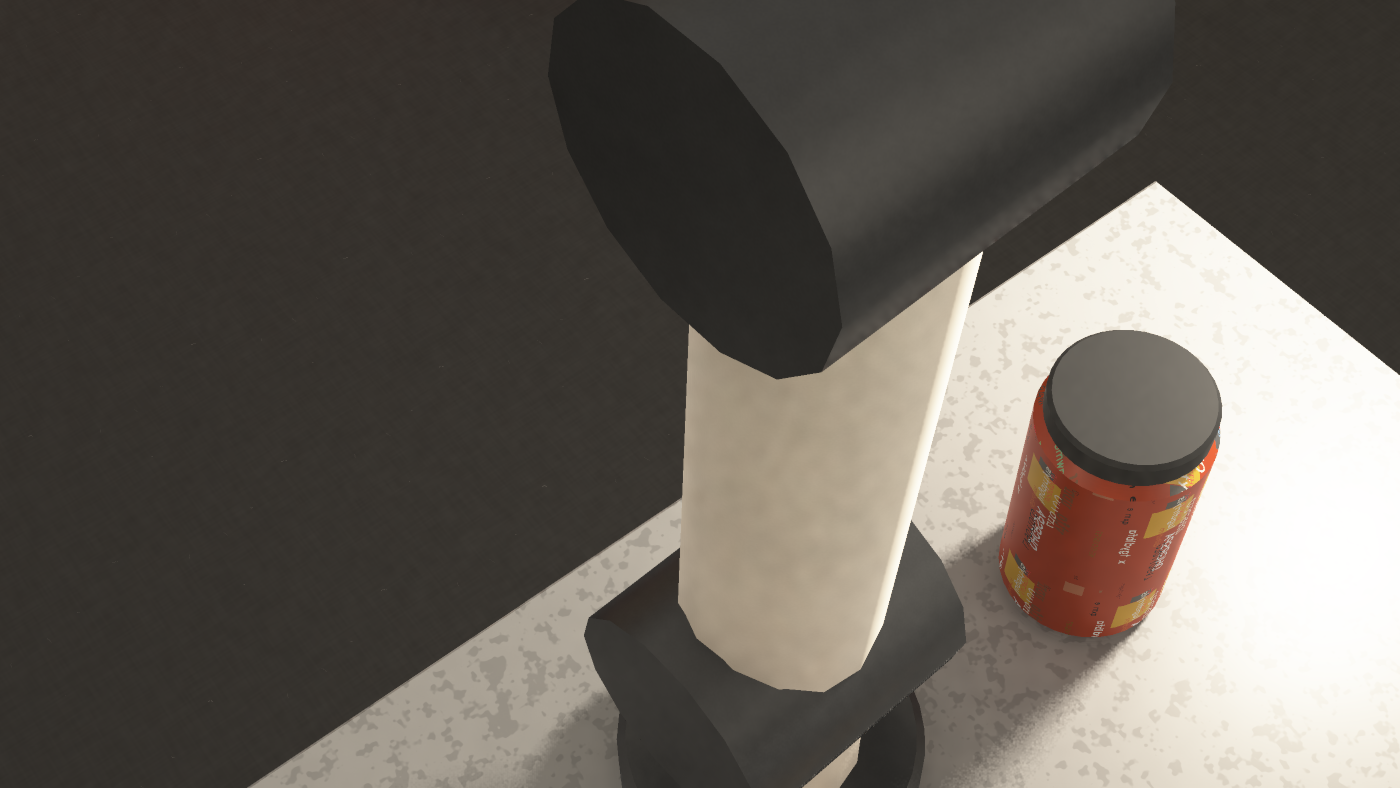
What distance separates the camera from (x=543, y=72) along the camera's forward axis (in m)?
2.264

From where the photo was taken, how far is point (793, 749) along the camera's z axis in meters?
0.667

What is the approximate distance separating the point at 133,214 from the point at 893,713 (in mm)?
1586

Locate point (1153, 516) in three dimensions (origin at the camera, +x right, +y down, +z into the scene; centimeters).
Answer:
(19.3, 5.2, 75.9)

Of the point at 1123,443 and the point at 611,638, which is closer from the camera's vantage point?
the point at 611,638

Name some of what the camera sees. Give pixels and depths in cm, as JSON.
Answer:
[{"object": "jar", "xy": [1108, 481], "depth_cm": 74.8}]

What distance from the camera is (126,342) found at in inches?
79.74

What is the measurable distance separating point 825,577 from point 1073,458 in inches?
7.94

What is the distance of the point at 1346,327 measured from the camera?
2011 mm

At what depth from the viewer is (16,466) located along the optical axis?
1.930 meters

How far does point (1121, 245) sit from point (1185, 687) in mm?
270

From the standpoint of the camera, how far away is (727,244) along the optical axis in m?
0.419

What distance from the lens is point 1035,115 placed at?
0.407 meters

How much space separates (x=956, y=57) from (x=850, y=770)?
0.454 meters

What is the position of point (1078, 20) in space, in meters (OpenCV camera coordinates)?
(0.087, -0.086, 0.408)

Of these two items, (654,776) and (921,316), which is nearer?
(921,316)

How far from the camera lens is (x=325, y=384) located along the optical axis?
78.24 inches

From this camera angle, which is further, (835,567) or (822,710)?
(822,710)
